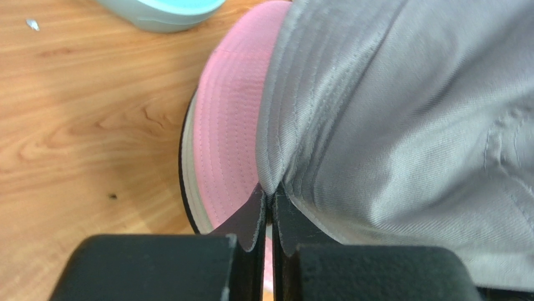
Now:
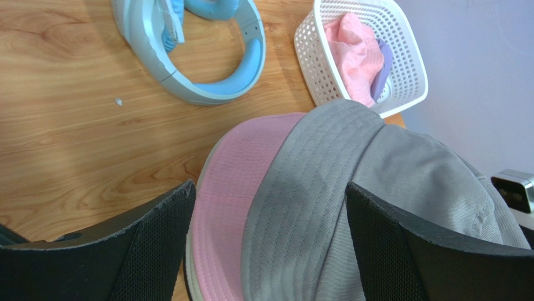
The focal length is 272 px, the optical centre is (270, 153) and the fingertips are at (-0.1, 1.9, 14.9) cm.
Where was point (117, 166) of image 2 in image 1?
[41, 112]
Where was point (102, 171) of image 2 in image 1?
[18, 120]
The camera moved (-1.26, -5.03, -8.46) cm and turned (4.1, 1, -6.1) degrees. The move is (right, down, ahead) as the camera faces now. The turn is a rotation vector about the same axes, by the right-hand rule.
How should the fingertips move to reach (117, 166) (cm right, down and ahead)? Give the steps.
Match in image 1: (41, 112)
Lens distortion: small
Corrected for the turn = (41, 112) rotated by (-4.1, -1, 6.1) degrees = (40, 107)
Parallax in x = 40 - 117 = -77 px
Pixels from centre = 40 - 270 = -230 px
Depth = (focal length * move right - pixels from centre * move ahead) / parallax = (272 * (-1.26) - (-230) * (-8.46)) / (-77) = (-342.72 - 1945.8) / (-77) = -2288.52 / (-77) = 29.7 cm
Right of the camera ~ -17.0 cm
Down from the camera ~ 1.4 cm
Offset = (right, down, depth) - fingertips = (-17.0, 1.4, 29.7) - (-0.1, 1.9, 14.9) = (-16.9, -0.5, 14.8) cm
Between the fingers? no
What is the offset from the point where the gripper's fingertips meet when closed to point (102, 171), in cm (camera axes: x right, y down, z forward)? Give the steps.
Match in image 1: (18, 120)
Lens distortion: small
Corrected for the turn = (18, 120) rotated by (-4.1, -1, 6.1) degrees = (16, 112)
Parallax in x = 16 - 102 = -86 px
Pixels from centre = 16 - 270 = -254 px
Depth = (focal length * move right - pixels from centre * move ahead) / parallax = (272 * (-1.26) - (-254) * (-8.46)) / (-86) = (-342.72 - 2148.84) / (-86) = -2491.56 / (-86) = 29.0 cm
Right of the camera ~ -18.2 cm
Down from the camera ~ 2.0 cm
Offset = (right, down, depth) - fingertips = (-18.2, 2.0, 29.0) - (-0.1, 1.9, 14.9) = (-18.1, 0.1, 14.1) cm
Between the fingers? no
